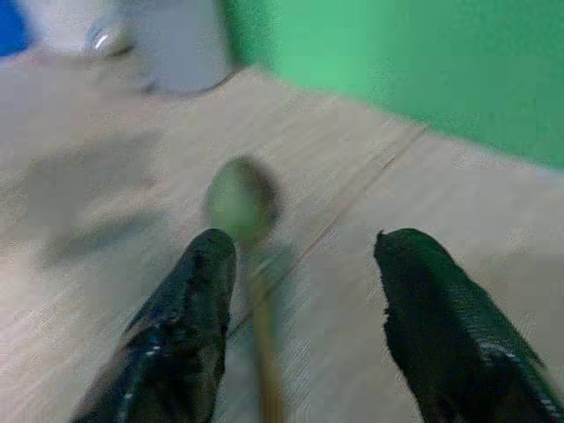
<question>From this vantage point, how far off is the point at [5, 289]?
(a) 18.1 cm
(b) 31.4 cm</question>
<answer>(a)</answer>
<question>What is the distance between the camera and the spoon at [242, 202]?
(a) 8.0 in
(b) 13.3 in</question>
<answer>(a)</answer>
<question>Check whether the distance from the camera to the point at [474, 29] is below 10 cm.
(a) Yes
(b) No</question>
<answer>(b)</answer>
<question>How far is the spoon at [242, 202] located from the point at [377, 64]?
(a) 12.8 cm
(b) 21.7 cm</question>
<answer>(a)</answer>
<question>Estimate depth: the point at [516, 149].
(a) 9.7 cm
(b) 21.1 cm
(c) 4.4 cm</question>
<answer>(b)</answer>
